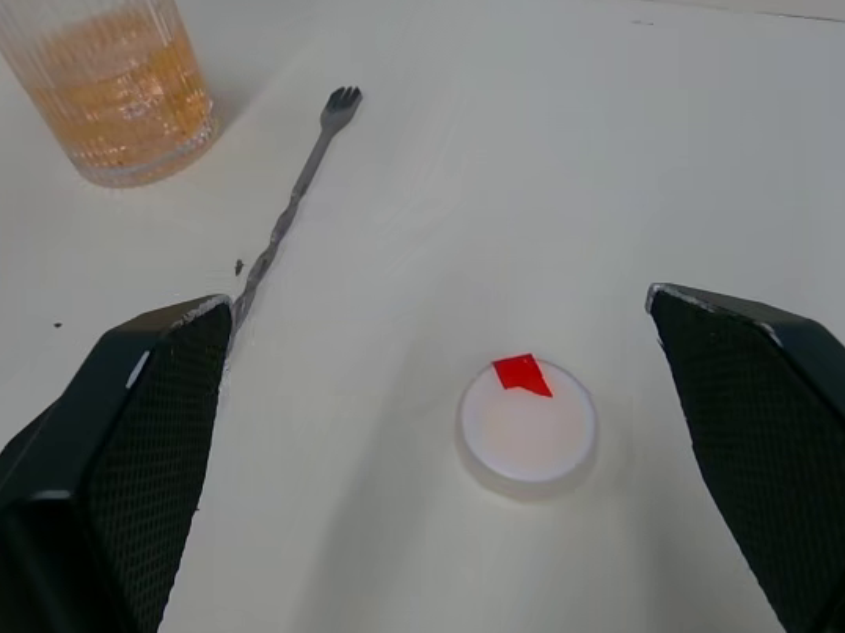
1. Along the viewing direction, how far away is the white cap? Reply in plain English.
It's roughly 6.5 inches from the lens.
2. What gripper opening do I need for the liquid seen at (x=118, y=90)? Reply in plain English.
It measures about 2.5 inches.
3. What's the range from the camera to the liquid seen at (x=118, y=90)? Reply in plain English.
Roughly 9.1 inches from the viewpoint.
